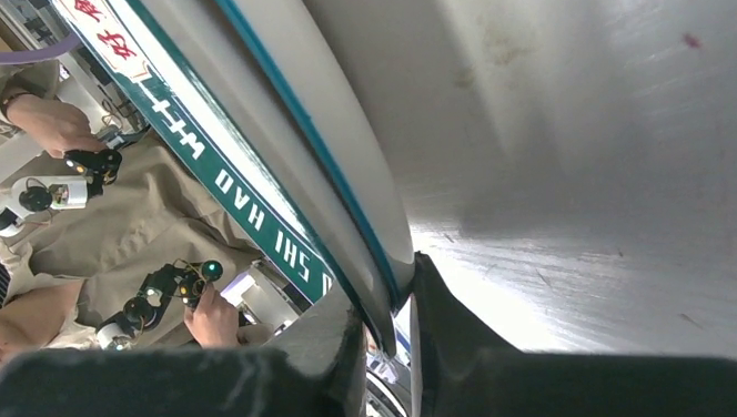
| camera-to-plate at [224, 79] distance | 80 mm. |
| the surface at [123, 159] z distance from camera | 1123 mm. |
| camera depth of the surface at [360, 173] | 98 mm. |
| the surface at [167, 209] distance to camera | 1092 mm. |
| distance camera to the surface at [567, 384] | 31 mm. |
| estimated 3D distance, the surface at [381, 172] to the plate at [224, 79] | 37 mm. |
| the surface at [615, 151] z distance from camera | 69 mm. |
